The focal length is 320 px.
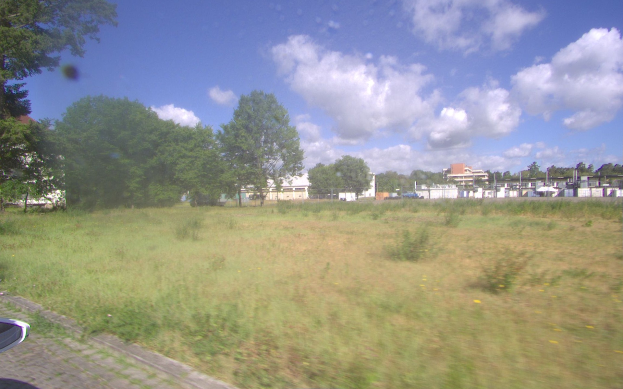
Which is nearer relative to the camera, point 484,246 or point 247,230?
point 484,246

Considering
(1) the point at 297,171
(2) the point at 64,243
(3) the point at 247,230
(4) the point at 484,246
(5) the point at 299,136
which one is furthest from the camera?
(5) the point at 299,136

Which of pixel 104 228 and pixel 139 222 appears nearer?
pixel 104 228

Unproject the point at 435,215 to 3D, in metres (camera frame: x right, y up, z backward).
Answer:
(7.40, -0.87, -19.08)

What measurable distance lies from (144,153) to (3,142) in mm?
17917

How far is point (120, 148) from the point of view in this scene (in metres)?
36.9

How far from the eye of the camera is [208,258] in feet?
24.5

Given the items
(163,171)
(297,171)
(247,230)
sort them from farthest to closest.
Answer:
(163,171)
(297,171)
(247,230)

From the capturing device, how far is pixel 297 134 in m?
31.6

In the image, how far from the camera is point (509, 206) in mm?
18558

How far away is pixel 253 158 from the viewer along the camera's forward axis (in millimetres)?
33384

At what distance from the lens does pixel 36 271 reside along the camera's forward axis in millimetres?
5861

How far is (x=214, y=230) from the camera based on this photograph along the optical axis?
46.4 ft

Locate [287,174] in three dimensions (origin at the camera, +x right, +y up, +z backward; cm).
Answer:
(-250, 265, -3337)

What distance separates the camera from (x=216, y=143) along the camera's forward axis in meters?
33.7

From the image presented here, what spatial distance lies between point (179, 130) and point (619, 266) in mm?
38082

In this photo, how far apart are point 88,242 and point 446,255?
35.1 feet

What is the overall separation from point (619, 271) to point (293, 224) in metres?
11.5

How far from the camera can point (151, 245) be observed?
9.45 m

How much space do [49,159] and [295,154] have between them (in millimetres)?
20740

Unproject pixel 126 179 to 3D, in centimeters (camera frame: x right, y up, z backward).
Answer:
(-2065, 222, -3539)

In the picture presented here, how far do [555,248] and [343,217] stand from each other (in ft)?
36.9

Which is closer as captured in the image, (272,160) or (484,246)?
(484,246)
